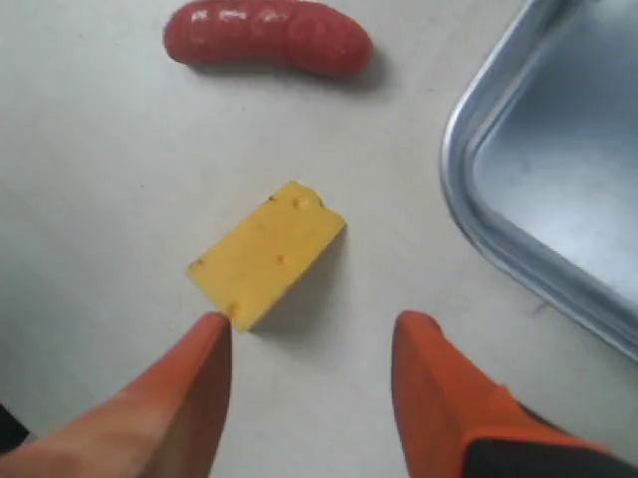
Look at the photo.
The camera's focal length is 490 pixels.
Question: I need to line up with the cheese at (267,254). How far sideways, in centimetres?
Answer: Left: 1.9 centimetres.

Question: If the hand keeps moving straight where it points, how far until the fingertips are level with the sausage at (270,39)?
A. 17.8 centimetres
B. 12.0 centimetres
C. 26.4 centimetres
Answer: B

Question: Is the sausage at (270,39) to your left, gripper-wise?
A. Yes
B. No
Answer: A

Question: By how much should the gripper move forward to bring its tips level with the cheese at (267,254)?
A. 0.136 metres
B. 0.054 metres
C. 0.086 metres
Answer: C

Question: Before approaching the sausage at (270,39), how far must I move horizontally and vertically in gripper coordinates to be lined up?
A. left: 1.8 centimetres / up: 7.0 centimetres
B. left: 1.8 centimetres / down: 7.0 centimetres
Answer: A

